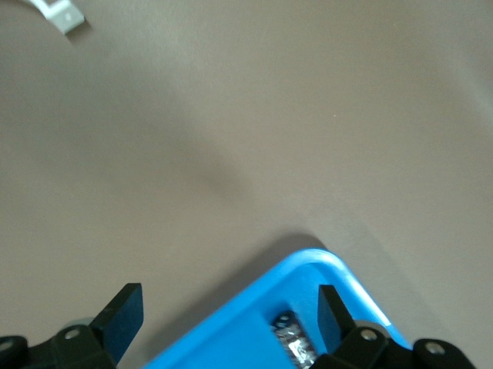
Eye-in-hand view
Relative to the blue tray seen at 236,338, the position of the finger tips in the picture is higher.
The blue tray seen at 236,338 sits 30.6 centimeters from the camera.
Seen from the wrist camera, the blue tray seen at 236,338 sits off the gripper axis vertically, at 10.6 centimeters down.
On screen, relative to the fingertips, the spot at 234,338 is lower.
